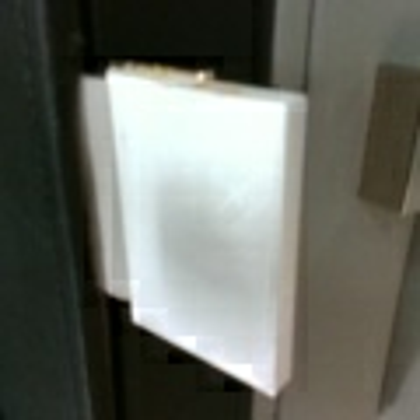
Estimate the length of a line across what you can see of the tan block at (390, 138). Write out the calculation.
Actual size ≈ 3.5 cm
Edges: (390, 64), (390, 208)
Apparent size = 208 − 64 = 144 px
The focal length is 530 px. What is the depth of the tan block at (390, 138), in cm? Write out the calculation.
Depth = focal length × actual size ÷ apparent size = 530 × 3.5 ÷ 144 = 12.9 cm
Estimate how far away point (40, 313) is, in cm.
11.8
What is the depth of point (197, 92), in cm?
6.7
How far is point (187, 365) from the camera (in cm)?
12.6
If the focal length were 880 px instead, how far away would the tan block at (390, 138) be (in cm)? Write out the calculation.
Depth = focal length × actual size ÷ apparent size = 880 × 3.5 ÷ 144 = 21.4 cm
